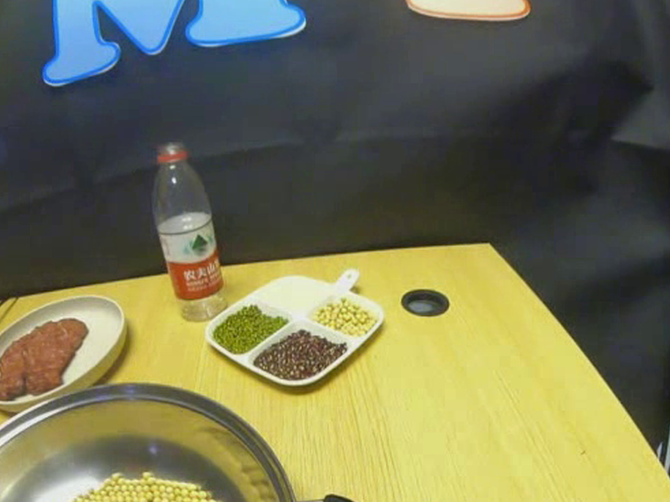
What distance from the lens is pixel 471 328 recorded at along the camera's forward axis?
44.7 cm

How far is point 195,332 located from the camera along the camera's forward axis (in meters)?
0.475

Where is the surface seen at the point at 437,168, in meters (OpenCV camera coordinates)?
(0.137, -0.131, 0.579)

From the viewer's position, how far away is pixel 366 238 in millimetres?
623

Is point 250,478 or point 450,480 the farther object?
point 450,480

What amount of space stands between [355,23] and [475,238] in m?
0.382

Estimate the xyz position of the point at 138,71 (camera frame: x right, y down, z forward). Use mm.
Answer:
(-242, -278, 485)

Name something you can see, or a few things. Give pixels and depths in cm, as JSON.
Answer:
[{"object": "pot", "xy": [83, 444], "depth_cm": 27.0}]

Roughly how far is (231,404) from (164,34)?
0.504 meters

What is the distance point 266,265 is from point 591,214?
0.492 metres

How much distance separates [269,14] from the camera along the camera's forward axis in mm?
474

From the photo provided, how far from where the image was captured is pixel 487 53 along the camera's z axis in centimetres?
50.8

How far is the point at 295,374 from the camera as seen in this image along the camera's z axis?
1.227 ft

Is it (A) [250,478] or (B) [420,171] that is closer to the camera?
(A) [250,478]

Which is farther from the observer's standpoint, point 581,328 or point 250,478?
point 581,328

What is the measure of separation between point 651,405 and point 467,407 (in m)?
0.583

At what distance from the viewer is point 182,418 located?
0.272 meters

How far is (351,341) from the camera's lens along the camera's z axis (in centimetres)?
41.2
